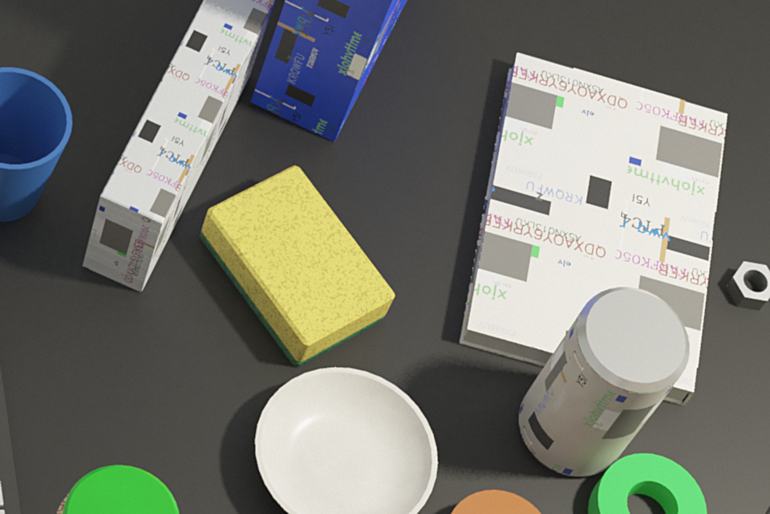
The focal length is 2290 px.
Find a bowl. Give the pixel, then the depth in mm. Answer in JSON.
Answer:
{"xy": [345, 446], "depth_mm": 1329}

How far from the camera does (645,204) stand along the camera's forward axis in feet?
4.742

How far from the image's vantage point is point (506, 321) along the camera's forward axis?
1.379m

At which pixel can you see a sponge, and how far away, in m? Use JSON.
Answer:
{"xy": [296, 265], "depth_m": 1.349}

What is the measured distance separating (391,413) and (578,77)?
280 millimetres

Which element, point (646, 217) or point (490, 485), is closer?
point (490, 485)

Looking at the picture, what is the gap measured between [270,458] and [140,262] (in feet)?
0.446

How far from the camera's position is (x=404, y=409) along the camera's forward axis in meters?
1.334

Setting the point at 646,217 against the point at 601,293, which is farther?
the point at 646,217

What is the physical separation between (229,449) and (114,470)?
0.530 ft

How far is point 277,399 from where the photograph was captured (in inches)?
51.71

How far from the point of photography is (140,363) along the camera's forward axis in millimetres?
1328

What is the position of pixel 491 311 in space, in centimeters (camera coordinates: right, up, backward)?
(6.4, -3.3, -138.0)

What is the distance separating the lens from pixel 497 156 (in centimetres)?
145.1

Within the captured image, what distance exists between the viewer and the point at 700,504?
4.424ft

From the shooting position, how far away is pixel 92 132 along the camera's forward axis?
4.585 ft

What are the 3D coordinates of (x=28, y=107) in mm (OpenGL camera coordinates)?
(-207, 87, -1335)

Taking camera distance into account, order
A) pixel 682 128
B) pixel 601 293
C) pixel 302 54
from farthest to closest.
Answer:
pixel 682 128 → pixel 302 54 → pixel 601 293

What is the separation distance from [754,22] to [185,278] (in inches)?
17.97
